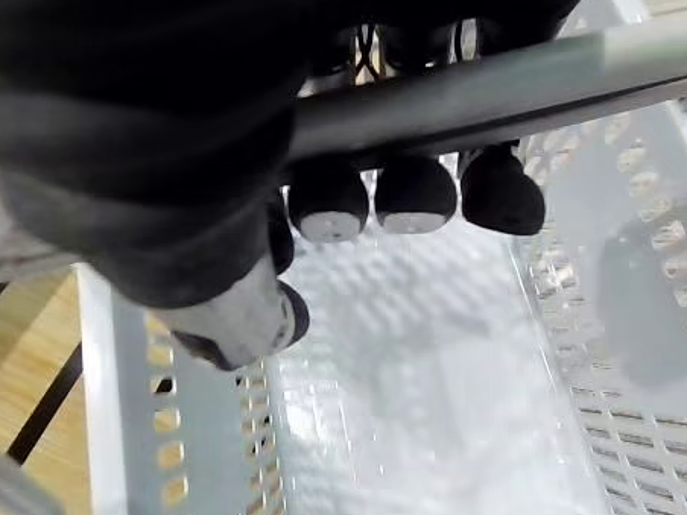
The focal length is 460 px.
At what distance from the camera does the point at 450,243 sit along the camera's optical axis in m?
0.365

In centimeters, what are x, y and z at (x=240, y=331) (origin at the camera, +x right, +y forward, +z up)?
(-1.9, 8.3, -1.3)

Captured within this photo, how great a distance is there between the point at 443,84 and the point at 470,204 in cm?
3.4

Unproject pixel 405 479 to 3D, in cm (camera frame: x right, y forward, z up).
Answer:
(4.2, 32.8, -15.4)

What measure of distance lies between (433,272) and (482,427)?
0.115 metres

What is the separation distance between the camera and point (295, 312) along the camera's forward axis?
116 mm

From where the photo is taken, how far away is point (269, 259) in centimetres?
8.1

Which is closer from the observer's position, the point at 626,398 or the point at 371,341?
the point at 626,398

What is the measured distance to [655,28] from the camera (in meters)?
0.083

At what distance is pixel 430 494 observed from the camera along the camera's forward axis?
324 mm

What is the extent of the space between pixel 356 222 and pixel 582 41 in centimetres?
5.3

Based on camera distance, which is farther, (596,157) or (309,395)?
(309,395)

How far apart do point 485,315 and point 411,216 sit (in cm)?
27.8

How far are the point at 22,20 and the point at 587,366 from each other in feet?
1.084

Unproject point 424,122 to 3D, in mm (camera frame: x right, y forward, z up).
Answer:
(15, 85, 25)

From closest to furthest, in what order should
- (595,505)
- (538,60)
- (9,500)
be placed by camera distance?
(538,60) < (9,500) < (595,505)

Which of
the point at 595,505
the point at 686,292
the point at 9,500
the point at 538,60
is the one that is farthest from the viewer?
the point at 595,505

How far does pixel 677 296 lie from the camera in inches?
8.15

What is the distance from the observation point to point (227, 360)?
0.294 feet

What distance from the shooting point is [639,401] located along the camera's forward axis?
0.831 ft

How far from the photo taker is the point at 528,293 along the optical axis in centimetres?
34.8

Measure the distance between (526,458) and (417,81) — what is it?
31.7 cm
